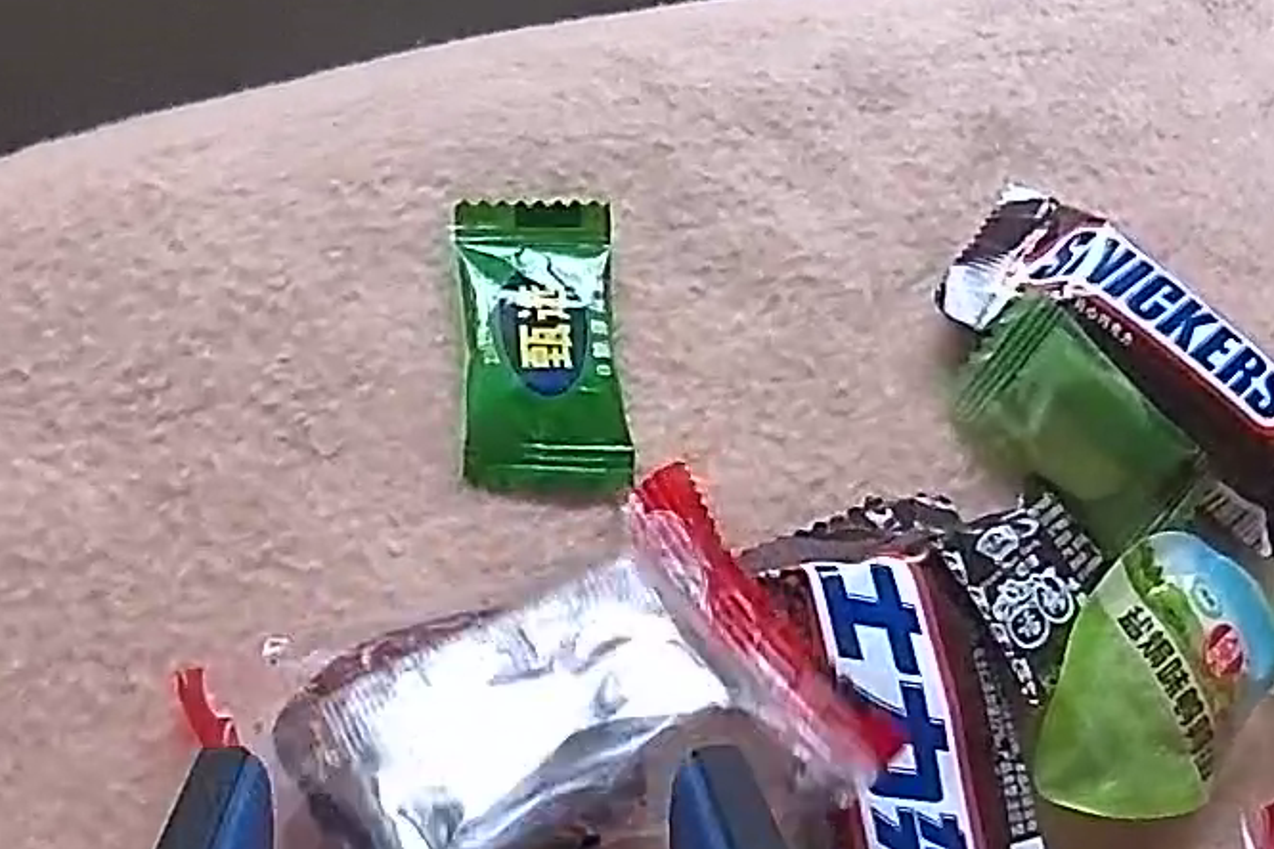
<question>how wide would u say the green candy at 530,268 is</question>
<answer>0.022 m</answer>
